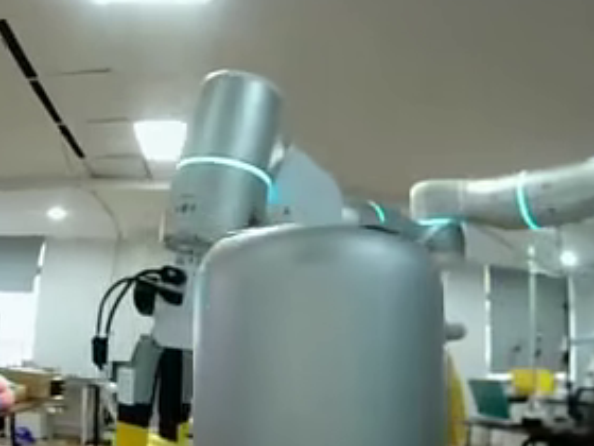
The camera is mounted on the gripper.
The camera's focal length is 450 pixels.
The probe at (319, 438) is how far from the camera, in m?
0.065 meters.
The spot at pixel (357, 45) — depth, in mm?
2349 millimeters.
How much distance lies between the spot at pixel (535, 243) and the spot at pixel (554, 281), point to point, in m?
0.533 meters.
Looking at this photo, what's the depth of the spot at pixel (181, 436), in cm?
41.2 centimeters.
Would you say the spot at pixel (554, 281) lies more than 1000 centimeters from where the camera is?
No.
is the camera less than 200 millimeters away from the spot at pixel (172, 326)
No.
